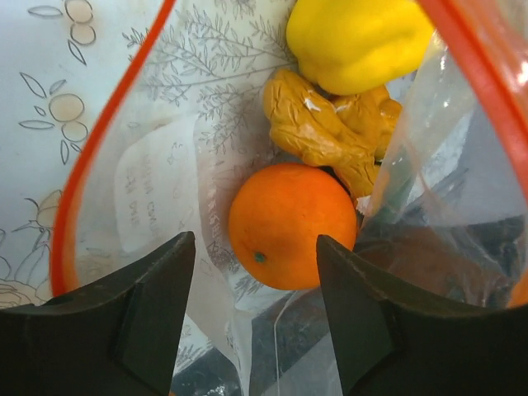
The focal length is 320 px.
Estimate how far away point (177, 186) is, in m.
0.18
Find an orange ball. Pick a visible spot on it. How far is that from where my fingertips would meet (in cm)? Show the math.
Where the fingertips would meet: at (254, 240), depth ≈ 14.9 cm
Orange ball: at (290, 204), depth ≈ 17.4 cm
Forward = object depth - fingertip depth = 17.4 - 14.9 = 2.5 cm
Right of the fingertips ≈ 1.9 cm
Down from the fingertips ≈ -1.6 cm
Straight-line distance = √(forward² + right² + down²) = √(2.5² + 1.9² + (-1.6)²) = 3.5 cm
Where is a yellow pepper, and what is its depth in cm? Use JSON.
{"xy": [352, 45], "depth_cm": 16.7}
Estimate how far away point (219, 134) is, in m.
0.18
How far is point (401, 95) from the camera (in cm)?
32.3
